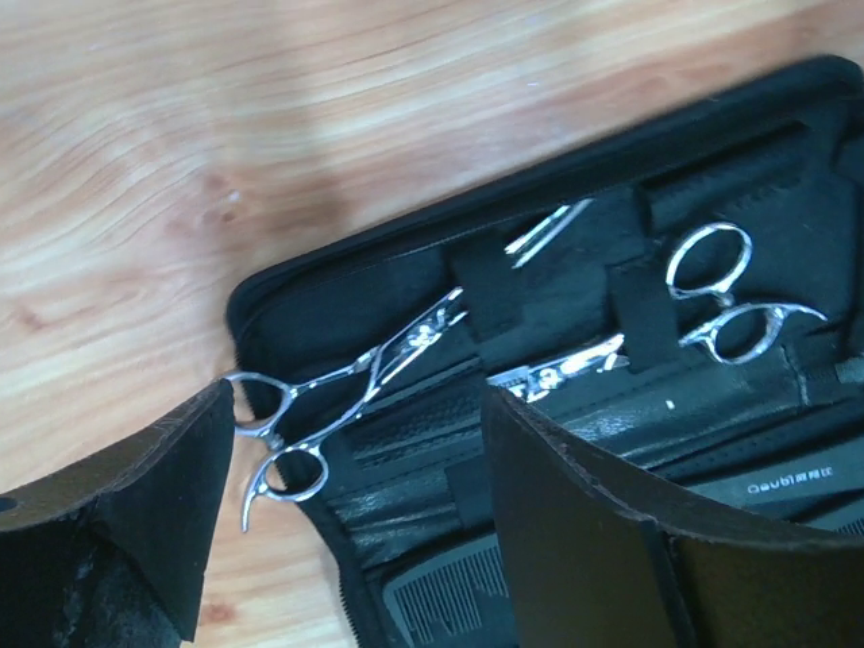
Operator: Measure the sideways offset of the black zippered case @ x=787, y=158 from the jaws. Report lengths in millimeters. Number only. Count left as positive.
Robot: -135
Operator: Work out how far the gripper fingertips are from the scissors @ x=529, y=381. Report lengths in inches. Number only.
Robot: 3.1
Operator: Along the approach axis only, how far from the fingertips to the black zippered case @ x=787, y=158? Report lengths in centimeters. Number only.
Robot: 7.7
